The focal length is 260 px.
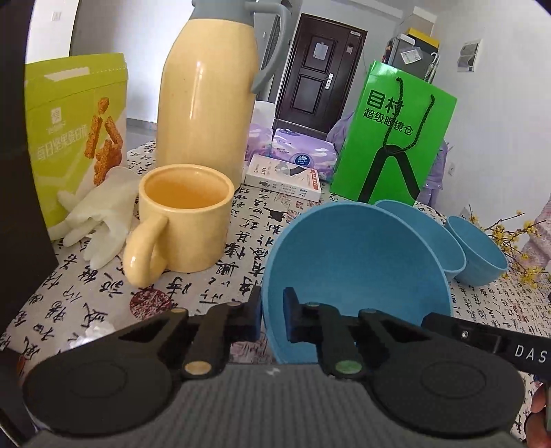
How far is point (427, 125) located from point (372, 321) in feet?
1.41

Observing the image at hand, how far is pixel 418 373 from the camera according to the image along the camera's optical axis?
5.0 cm

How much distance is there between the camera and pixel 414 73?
2.15 metres

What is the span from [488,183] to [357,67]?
140.10 inches

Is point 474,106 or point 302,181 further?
point 474,106

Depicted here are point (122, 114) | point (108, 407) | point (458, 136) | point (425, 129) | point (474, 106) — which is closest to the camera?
point (108, 407)

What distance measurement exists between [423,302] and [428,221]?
0.21 meters

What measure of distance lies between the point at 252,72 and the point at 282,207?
198 millimetres

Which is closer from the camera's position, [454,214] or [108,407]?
[108,407]

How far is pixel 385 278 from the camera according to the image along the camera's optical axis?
0.20 m

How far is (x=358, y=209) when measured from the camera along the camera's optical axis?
18.8 cm

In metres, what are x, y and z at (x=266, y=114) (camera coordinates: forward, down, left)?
(0.481, -0.230, 0.016)

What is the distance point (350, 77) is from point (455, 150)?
3.00m

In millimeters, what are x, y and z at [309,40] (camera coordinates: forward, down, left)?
(3565, -3279, -612)

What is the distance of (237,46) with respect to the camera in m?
0.25

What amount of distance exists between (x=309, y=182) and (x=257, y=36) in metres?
2.67

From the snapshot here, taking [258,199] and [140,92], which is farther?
[140,92]

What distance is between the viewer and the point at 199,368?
5.8 cm

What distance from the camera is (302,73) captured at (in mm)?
3928

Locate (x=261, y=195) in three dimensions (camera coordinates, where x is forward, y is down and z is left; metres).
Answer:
(0.404, -0.054, 0.020)

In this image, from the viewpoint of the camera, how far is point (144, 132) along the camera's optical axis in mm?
2734

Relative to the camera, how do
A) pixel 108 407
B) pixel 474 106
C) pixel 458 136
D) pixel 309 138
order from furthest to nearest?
1. pixel 458 136
2. pixel 474 106
3. pixel 309 138
4. pixel 108 407

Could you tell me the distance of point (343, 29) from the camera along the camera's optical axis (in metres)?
3.31
